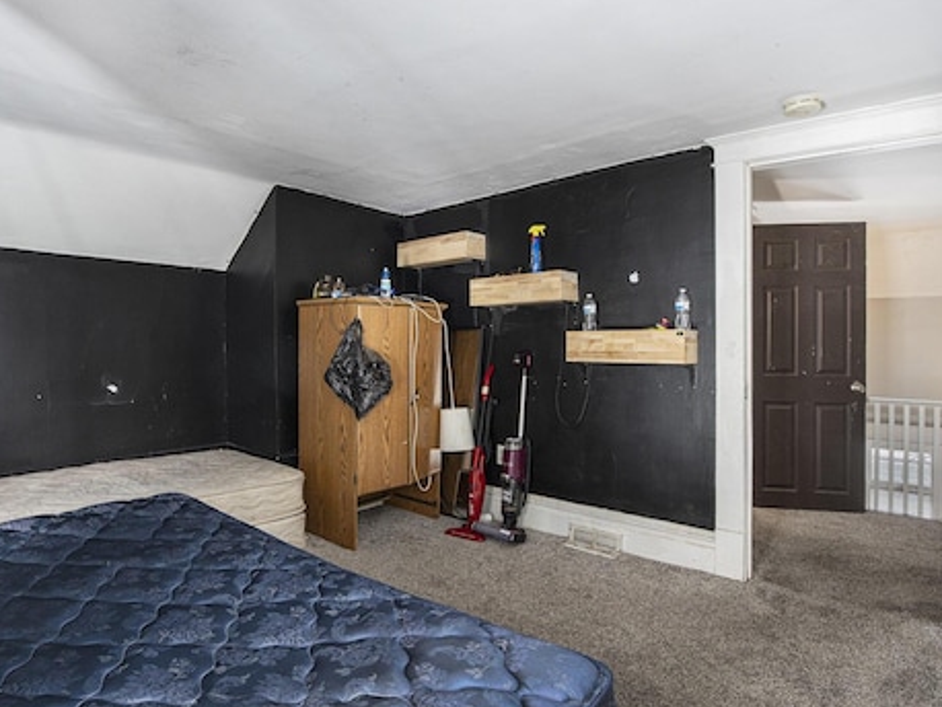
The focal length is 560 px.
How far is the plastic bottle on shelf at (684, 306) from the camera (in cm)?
303.0
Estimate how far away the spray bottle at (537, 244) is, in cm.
361.1
